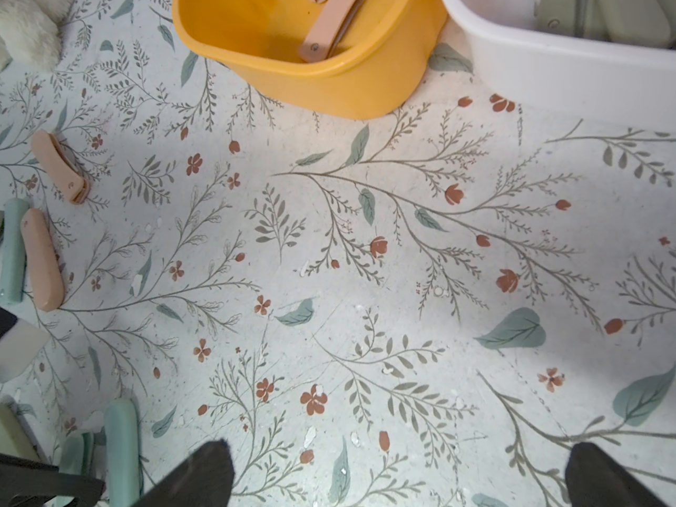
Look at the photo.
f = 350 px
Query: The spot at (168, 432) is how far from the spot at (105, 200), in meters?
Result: 0.199 meters
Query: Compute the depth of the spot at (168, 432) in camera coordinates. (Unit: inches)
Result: 10.5 inches
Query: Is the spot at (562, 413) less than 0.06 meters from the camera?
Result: No
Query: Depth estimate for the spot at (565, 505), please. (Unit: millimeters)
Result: 146 millimeters
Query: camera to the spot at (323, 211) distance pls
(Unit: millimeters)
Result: 243 millimeters
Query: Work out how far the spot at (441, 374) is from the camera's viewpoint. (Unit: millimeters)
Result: 185 millimeters
